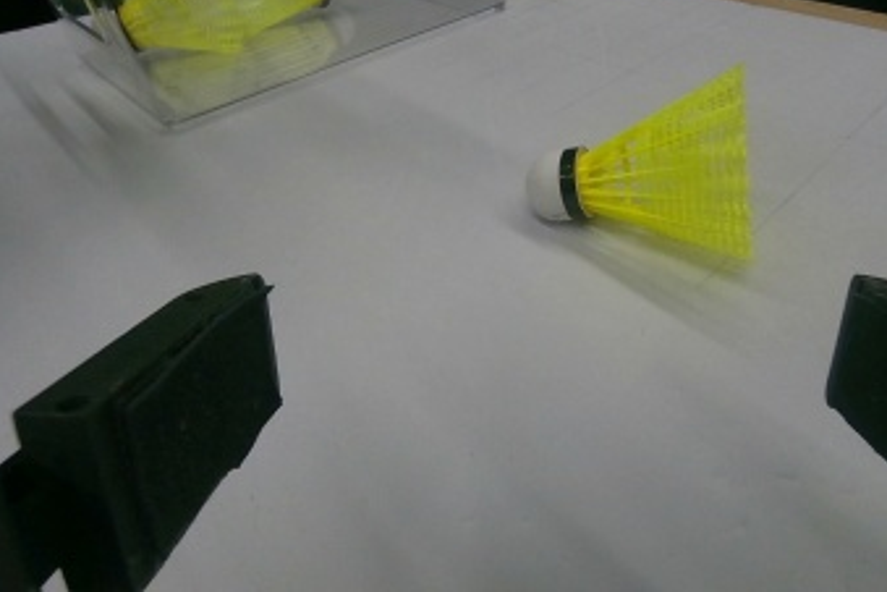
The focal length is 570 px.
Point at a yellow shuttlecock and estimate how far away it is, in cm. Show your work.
Pixel: (660, 179)
Opposite edges: (528, 173), (743, 162)
Size in the image = √((743 - 528)² + (173 - 162)²) = 215 px
Real size ≈ 7.3 cm
Distance = focal length × real size / size in the image = 570 × 7.3 / 215 = 19.4 cm
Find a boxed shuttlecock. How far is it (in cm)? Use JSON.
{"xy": [197, 35], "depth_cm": 34.0}
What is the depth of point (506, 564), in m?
0.128
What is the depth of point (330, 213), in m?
0.229
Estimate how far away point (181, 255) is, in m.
0.213
